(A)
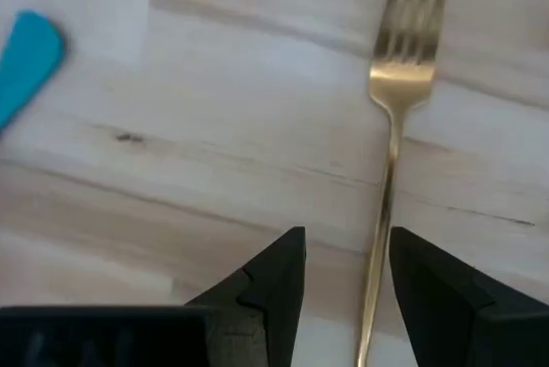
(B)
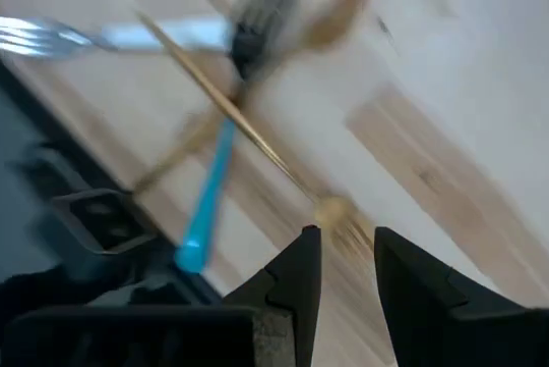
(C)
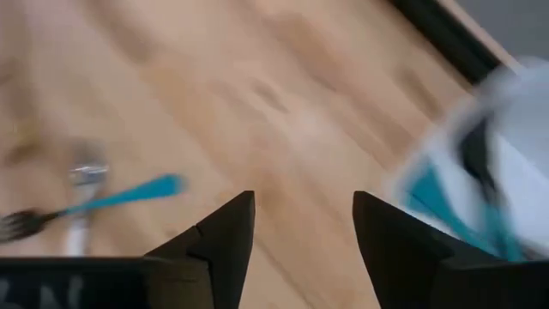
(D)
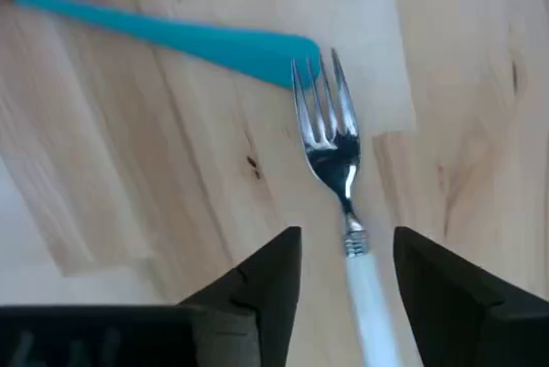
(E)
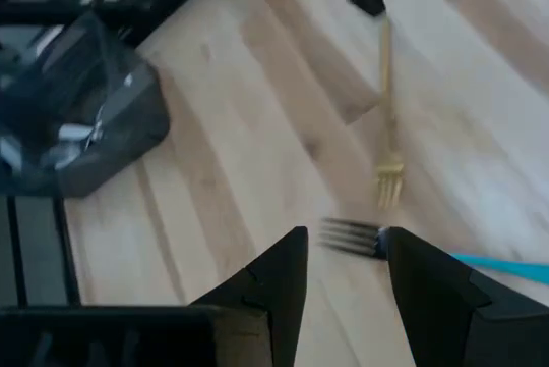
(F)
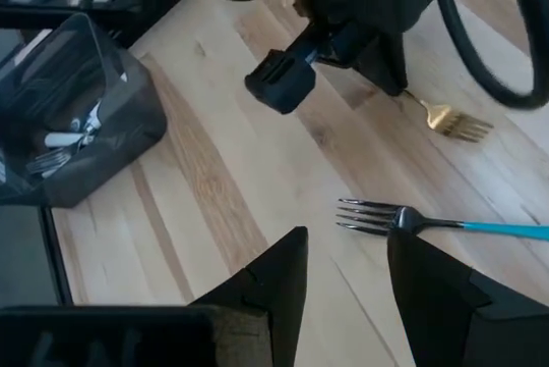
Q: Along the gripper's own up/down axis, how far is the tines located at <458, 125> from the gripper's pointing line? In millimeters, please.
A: up 8
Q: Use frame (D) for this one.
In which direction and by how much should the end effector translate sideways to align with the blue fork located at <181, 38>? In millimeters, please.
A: left 65
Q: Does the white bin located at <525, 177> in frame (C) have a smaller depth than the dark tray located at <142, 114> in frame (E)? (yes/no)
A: yes
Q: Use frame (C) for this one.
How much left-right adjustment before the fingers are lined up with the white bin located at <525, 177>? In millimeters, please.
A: right 203
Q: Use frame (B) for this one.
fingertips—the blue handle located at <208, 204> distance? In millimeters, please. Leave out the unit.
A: 133
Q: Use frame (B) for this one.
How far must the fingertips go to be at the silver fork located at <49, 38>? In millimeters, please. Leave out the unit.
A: 252
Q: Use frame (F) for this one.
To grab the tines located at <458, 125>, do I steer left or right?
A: right
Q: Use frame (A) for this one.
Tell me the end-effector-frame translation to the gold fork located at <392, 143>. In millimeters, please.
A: right 19, up 24, forward 36
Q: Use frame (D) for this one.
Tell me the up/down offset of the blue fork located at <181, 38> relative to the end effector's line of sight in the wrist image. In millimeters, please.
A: up 64
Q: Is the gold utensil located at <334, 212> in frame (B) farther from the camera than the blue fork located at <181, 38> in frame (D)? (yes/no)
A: yes
